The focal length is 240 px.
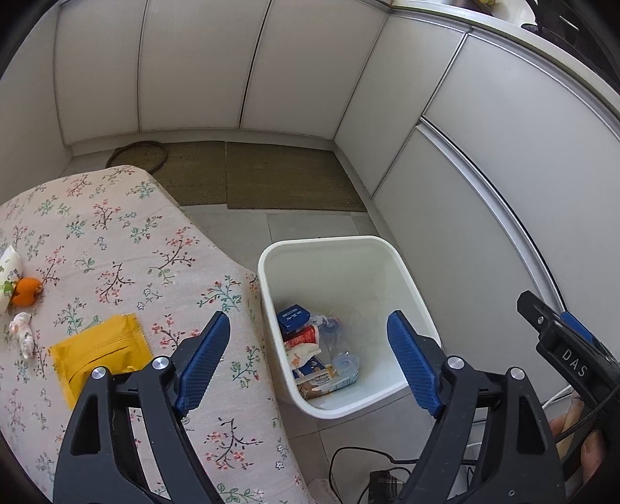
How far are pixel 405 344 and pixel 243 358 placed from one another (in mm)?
173

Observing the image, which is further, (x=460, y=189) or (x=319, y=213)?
(x=319, y=213)

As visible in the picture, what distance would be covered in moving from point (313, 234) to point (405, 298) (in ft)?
1.332

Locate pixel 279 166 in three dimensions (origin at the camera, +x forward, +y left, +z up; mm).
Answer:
(856, 115, 326)

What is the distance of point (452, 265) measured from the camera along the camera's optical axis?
0.476m

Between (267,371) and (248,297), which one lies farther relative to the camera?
(248,297)

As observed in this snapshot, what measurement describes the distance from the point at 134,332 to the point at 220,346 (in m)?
0.159

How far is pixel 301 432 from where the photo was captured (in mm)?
383

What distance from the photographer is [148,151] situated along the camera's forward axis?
0.705 metres

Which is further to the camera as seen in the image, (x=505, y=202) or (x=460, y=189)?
(x=460, y=189)

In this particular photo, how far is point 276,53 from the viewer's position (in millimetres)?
580

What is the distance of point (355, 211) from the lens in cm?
83.0

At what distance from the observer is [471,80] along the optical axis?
33.7 cm

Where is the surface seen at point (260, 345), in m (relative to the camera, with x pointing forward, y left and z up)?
(0.235, 0.052, -0.097)

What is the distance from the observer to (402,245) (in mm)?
632

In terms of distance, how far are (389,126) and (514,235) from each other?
488 mm

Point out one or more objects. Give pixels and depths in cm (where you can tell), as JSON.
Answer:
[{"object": "plastic bottle", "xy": [331, 333], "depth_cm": 48.4}, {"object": "white packet", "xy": [8, 271]}, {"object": "yellow packet", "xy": [101, 348]}, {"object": "white bin", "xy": [410, 287], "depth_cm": 33.6}, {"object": "orange peel", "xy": [26, 290]}, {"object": "crumpled tissue", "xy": [23, 333]}]

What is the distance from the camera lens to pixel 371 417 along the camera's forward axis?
0.436 meters
